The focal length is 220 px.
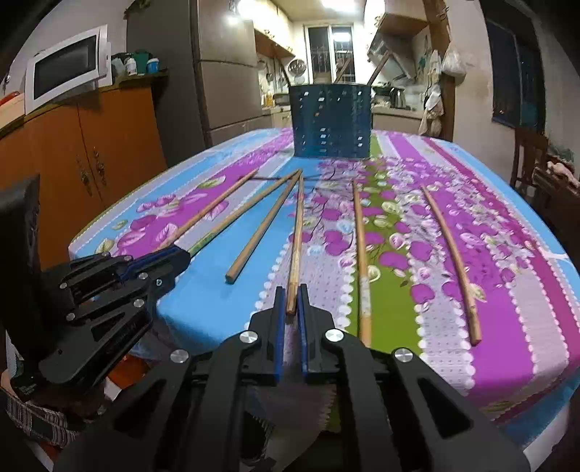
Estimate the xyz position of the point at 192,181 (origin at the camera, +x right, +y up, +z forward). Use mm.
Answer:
(-178, 105, 363)

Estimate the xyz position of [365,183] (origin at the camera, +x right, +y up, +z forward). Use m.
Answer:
(0.100, 0.076, 0.283)

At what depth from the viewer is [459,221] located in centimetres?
19.6

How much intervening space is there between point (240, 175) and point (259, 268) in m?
0.23

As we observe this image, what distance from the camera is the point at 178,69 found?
716 mm

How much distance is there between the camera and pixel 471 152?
3.680 ft

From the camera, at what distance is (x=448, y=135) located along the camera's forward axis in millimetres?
1132

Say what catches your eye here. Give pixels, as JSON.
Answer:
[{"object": "microwave", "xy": [65, 69]}, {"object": "orange cabinet", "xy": [72, 151]}]

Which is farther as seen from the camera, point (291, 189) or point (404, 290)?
point (291, 189)

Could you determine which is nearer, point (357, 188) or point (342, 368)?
point (342, 368)

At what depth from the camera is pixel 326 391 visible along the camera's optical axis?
0.10 metres

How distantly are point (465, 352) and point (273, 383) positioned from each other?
0.374 feet

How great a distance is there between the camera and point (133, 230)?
0.24 m

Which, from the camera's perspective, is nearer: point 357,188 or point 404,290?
point 404,290

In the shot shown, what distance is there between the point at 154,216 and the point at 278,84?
3.59 meters

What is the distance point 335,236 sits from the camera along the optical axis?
0.19 m

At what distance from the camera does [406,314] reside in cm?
12.1

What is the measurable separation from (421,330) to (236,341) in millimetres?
106
